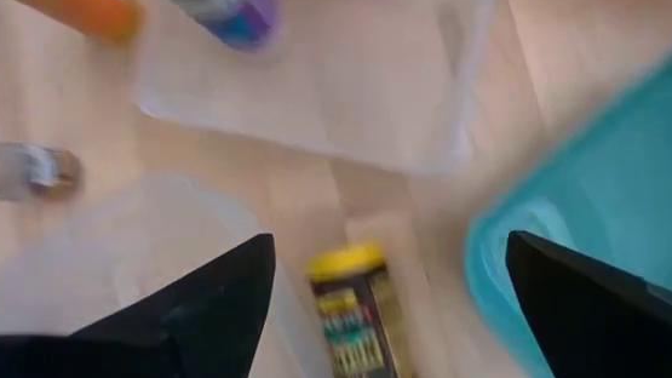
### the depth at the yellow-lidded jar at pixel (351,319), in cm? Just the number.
21.9

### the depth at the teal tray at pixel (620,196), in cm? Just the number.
23.2

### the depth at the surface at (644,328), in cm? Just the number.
6.1

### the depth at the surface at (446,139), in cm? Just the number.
25.6

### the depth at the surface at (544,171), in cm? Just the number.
24.1

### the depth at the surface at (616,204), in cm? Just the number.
23.2

